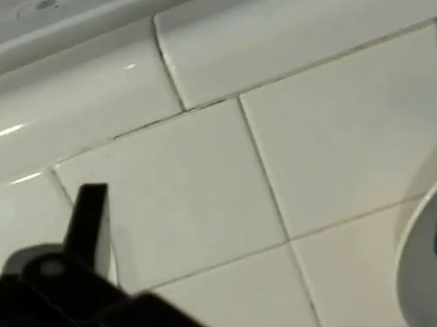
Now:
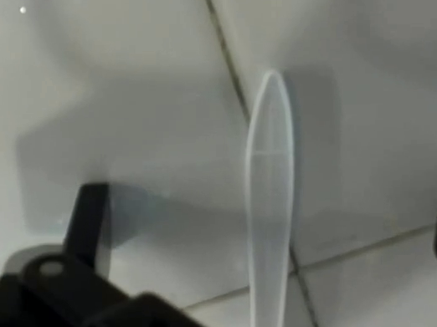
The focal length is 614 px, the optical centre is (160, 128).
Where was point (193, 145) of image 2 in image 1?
hidden
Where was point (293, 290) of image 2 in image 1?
hidden
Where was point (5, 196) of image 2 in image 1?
out of view
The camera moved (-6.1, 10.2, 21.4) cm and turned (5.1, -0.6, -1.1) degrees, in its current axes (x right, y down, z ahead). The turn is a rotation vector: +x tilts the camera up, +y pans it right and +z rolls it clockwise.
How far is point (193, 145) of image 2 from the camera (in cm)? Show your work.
In image 1: hidden, so can't triangulate
Depth ≈ 15.4 cm
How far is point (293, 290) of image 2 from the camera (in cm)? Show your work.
In image 1: hidden, so can't triangulate
Depth ≈ 17.5 cm
